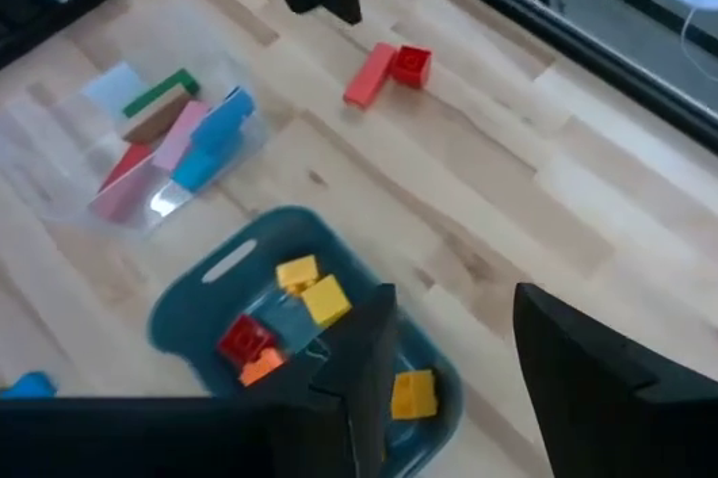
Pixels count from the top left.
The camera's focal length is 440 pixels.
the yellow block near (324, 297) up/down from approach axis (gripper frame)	Down: 11.7 cm.
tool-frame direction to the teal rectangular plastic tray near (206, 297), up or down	Down.
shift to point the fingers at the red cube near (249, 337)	Left: 15.0 cm / down: 14.9 cm.
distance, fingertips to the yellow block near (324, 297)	26.0 cm.
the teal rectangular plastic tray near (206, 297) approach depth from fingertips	20.1 cm.
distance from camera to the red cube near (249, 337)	35.4 cm.
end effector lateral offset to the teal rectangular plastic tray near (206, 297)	Left: 17.6 cm.
